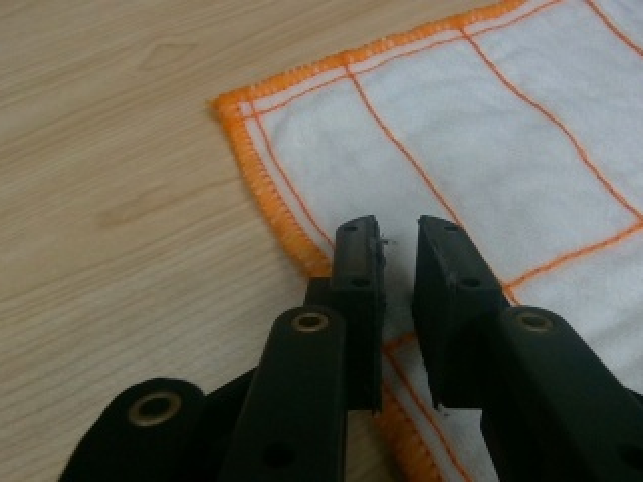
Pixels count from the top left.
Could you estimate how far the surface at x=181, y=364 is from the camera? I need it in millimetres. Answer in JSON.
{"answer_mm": 108}

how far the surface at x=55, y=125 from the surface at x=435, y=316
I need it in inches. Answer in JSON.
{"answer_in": 5.5}

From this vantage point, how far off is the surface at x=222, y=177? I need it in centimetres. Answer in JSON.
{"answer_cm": 13.3}

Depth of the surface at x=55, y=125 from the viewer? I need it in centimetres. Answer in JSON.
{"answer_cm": 14.9}

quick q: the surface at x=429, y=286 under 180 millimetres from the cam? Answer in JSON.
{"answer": true}

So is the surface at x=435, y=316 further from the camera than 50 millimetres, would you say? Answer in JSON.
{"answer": true}

